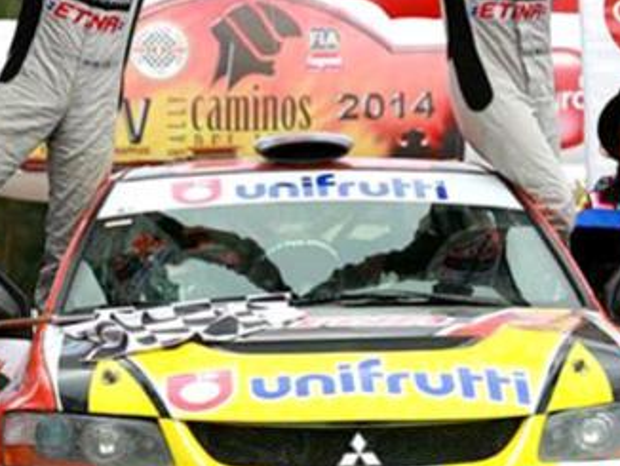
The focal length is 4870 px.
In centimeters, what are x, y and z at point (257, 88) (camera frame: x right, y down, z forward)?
(-38, -105, 3543)

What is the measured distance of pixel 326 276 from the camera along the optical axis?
47.0ft

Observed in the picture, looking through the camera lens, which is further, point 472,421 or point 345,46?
point 345,46

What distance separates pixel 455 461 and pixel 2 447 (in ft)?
4.16

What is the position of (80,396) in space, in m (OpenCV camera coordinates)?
(-0.59, 0.42, 12.44)

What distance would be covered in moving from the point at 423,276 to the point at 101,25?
3.95 metres

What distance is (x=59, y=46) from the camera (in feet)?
58.8

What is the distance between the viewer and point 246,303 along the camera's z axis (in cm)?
1379

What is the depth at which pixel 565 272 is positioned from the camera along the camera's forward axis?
14.6m

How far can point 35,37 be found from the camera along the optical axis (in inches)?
706

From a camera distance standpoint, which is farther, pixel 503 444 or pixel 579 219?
pixel 579 219

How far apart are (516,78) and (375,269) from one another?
3901mm

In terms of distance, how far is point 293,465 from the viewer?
39.8ft

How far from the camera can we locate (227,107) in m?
35.6

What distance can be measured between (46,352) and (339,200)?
2.02 metres

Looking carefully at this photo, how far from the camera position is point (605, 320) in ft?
45.7

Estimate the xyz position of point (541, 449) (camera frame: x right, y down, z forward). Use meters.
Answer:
(0.58, 0.54, 12.21)

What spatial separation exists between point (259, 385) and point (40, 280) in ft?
13.7

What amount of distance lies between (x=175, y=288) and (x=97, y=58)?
12.9 ft

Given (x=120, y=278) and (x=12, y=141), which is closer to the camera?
(x=120, y=278)

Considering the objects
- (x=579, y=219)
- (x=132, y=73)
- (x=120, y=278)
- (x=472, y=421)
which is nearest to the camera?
(x=472, y=421)

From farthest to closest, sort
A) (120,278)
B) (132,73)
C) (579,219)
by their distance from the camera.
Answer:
(132,73) > (579,219) > (120,278)

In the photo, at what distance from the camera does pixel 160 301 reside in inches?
555
